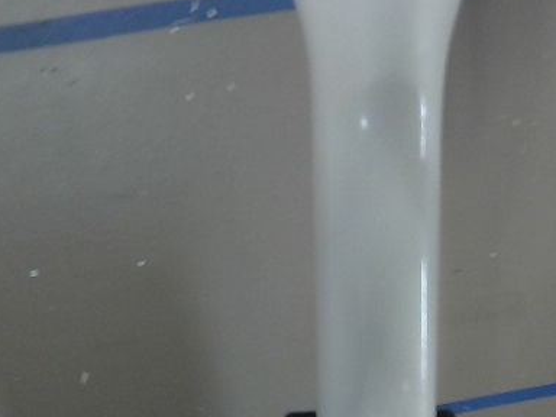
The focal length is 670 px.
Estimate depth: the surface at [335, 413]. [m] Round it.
0.12 m
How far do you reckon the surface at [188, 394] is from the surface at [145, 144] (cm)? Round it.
14 cm
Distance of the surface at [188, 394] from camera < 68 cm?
yep
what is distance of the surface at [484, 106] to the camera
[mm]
293 mm
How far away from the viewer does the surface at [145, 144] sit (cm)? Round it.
29 cm
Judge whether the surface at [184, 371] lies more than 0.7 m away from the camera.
nope
